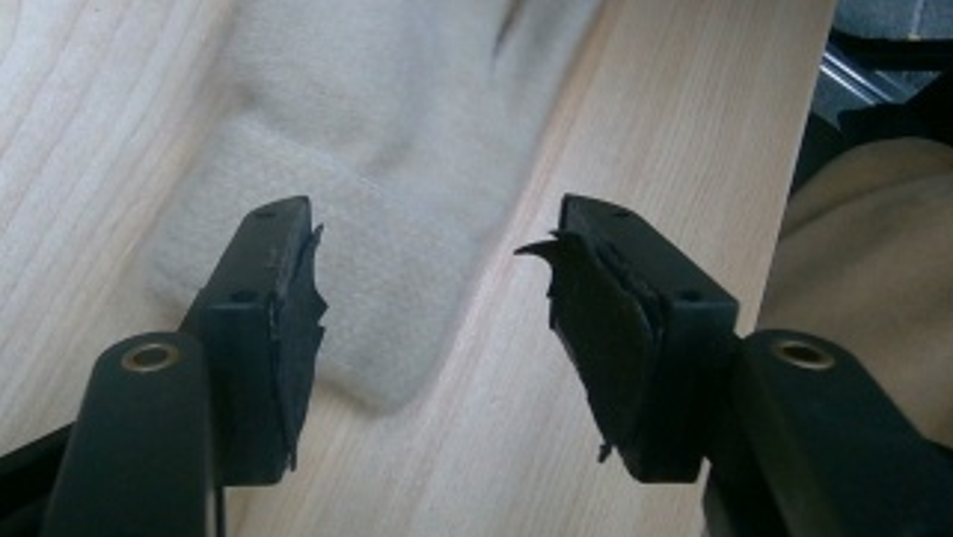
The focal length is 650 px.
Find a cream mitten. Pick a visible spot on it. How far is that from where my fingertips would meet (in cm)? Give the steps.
Where the fingertips would meet: at (449, 272), depth ≈ 11.2 cm
Cream mitten: at (399, 60), depth ≈ 18.8 cm
Ahead = object depth − fingertip depth = 18.8 − 11.2 = 7.6 cm
Right of the fingertips ≈ -0.8 cm
Down from the fingertips ≈ -6.0 cm
Straight-line distance = √(ahead² + right² + down²) = √(7.6² + (-0.8)² + (-6.0)²) = 9.7 cm
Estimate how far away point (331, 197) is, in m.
0.17
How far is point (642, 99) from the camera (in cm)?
22.0
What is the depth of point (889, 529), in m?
0.05
